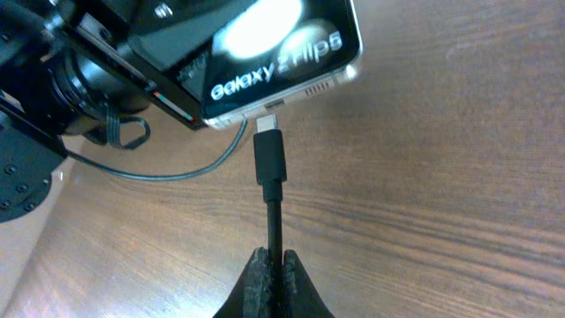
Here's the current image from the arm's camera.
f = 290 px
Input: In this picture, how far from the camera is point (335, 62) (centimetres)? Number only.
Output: 10.0
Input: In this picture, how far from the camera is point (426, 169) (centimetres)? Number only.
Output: 21.4
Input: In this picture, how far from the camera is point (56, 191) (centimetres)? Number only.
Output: 77.0
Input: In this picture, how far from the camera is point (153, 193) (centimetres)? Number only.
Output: 45.7
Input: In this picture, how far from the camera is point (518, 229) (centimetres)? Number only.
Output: 16.9
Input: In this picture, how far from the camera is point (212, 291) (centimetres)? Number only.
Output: 29.9
